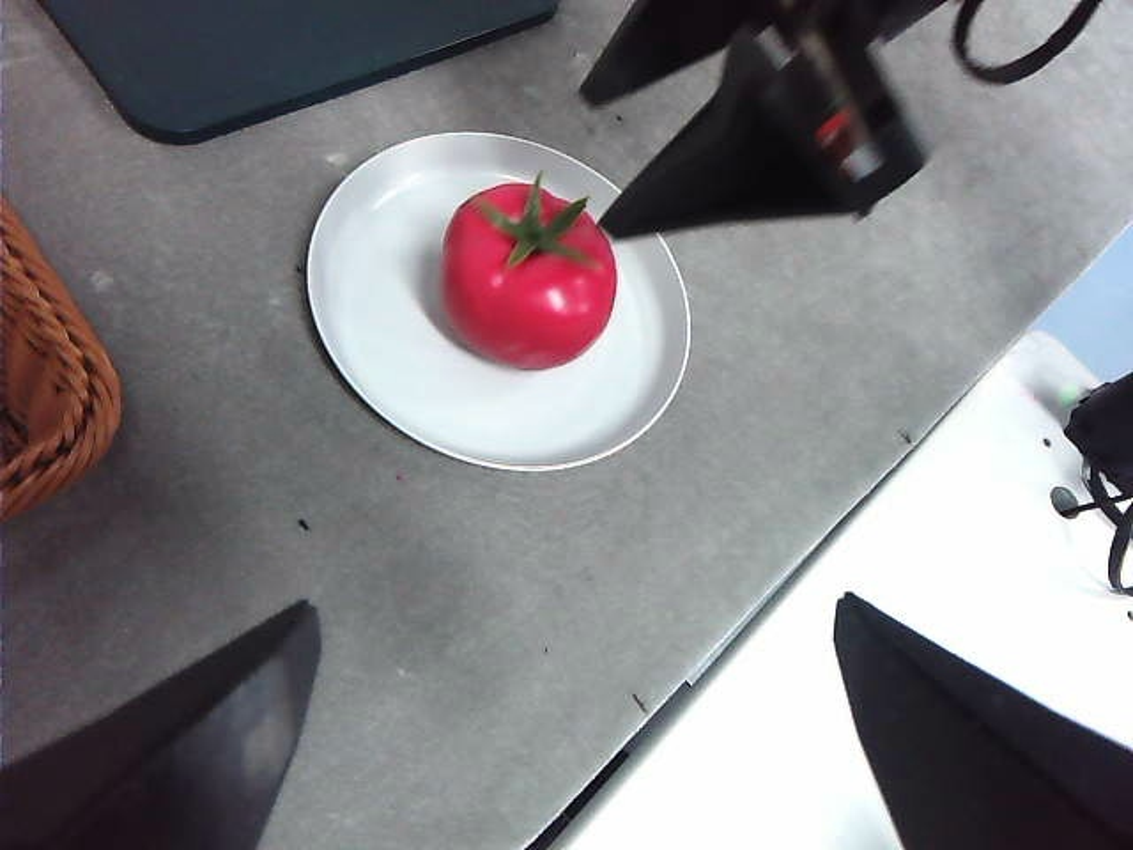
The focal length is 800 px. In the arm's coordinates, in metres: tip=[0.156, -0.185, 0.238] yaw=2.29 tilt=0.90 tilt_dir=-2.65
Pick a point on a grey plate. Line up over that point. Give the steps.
Grey plate: pixel (408, 381)
Spot straight below the gripper: (424, 774)
Error right in the picture ≈ -0.025 m
Error up in the picture ≈ 0.160 m
Picture right, in the arm's axes = (cos(yaw), sin(yaw)) = (cos(2.29), sin(2.29)) = (-0.659, 0.752)
Picture up, in the arm's axes = (-sin(yaw), cos(yaw)) = (-0.752, -0.659)
Move = error right × picture right + error up × picture up = -0.025 × (-0.659, 0.752) + 0.160 × (-0.752, -0.659) = (-0.104, -0.124) m
New position = tip + move = (0.156, -0.185) + (-0.104, -0.124) = (0.052, -0.309) m
Length of the move = √((-0.104)² + (-0.124)²) = 0.162 m
Lined up before moving (within 0.02 m)? 0.162 ≥ 0.02, so no
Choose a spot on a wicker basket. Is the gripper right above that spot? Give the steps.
Wicker basket: pixel (45, 381)
Spot straight below the gripper: (424, 774)
Error right in the picture ≈ -0.143 m
Error up in the picture ≈ 0.111 m
Picture right, in the arm's axes = (cos(yaw), sin(yaw)) = (cos(2.29), sin(2.29)) = (-0.659, 0.752)
Picture up, in the arm's axes = (-sin(yaw), cos(yaw)) = (-0.752, -0.659)
Move = error right × picture right + error up × picture up = -0.143 × (-0.659, 0.752) + 0.111 × (-0.752, -0.659) = (0.011, -0.181) m
New position = tip + move = (0.156, -0.185) + (0.011, -0.181) = (0.167, -0.366) m
Length of the move = √(0.011² + (-0.181)²) = 0.181 m
Lined up (within 0.02 m)? 0.181 ≥ 0.02, so no
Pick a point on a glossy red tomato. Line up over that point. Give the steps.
Glossy red tomato: pixel (528, 278)
Spot straight below the gripper: (424, 774)
Error right in the picture ≈ 0.017 m
Error up in the picture ≈ 0.185 m
Picture right, in the arm's axes = (cos(yaw), sin(yaw)) = (cos(2.29), sin(2.29)) = (-0.659, 0.752)
Picture up, in the arm's axes = (-sin(yaw), cos(yaw)) = (-0.752, -0.659)
Move = error right × picture right + error up × picture up = 0.017 × (-0.659, 0.752) + 0.185 × (-0.752, -0.659) = (-0.150, -0.109) m
New position = tip + move = (0.156, -0.185) + (-0.150, -0.109) = (0.006, -0.294) m
Length of the move = √((-0.150)² + (-0.109)²) = 0.185 m
Lined up before moving (within 0.02 m)? 0.185 ≥ 0.02, so no
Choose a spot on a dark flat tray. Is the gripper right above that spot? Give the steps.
Dark flat tray: pixel (266, 54)
Spot straight below the gripper: (424, 774)
Error right in the picture ≈ -0.112 m
Error up in the picture ≈ 0.326 m
Picture right, in the arm's axes = (cos(yaw), sin(yaw)) = (cos(2.29), sin(2.29)) = (-0.659, 0.752)
Picture up, in the arm's axes = (-sin(yaw), cos(yaw)) = (-0.752, -0.659)
Move = error right × picture right + error up × picture up = -0.112 × (-0.659, 0.752) + 0.326 × (-0.752, -0.659) = (-0.171, -0.299) m
New position = tip + move = (0.156, -0.185) + (-0.171, -0.299) = (-0.015, -0.484) m
Length of the move = √((-0.171)² + (-0.299)²) = 0.344 m
Lined up (within 0.02 m)? 0.344 ≥ 0.02, so no
